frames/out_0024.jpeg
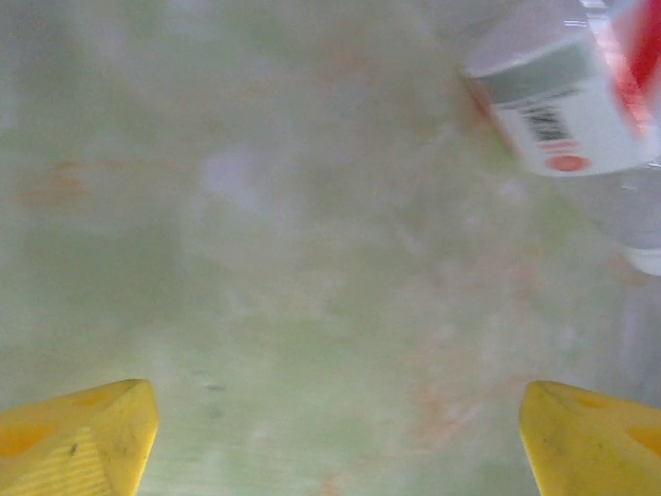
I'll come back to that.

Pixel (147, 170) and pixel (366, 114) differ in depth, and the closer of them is pixel (147, 170).
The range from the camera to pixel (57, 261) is 9.9cm.
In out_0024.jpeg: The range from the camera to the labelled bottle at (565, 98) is 12.5cm.
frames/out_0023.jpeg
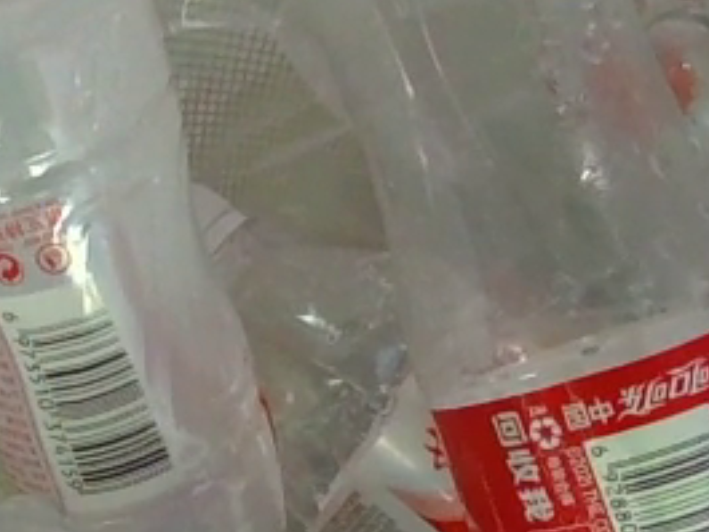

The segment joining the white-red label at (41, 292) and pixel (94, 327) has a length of 1.1cm.
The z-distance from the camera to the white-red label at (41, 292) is 16.9cm.
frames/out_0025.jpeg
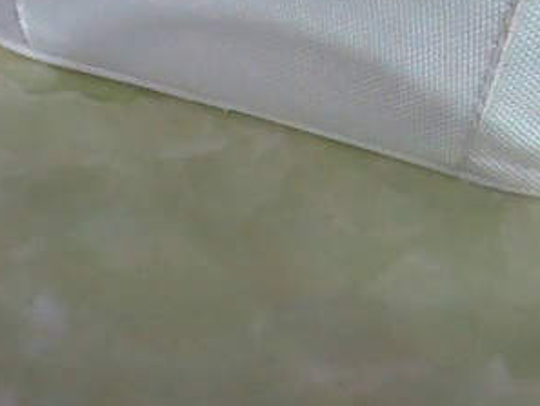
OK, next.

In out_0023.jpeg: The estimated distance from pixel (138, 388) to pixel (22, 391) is 2.0cm.
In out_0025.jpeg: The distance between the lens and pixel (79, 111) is 23.7cm.
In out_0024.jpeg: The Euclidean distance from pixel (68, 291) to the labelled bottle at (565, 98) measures 14.8cm.
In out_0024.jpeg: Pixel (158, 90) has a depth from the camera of 10.7cm.
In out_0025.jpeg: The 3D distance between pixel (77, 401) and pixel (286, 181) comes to 8.8cm.
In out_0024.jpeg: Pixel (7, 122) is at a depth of 9.3cm.
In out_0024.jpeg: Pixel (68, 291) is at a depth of 10.0cm.
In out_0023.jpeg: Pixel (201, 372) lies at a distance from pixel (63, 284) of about 3.3cm.
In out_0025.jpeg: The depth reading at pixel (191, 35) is 21.2cm.
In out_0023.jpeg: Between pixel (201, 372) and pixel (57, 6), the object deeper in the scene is pixel (201, 372).
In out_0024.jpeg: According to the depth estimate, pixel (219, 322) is 11.8cm from the camera.
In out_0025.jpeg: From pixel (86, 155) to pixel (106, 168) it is 0.9cm.
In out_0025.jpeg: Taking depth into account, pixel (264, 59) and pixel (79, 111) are 7.0cm apart.
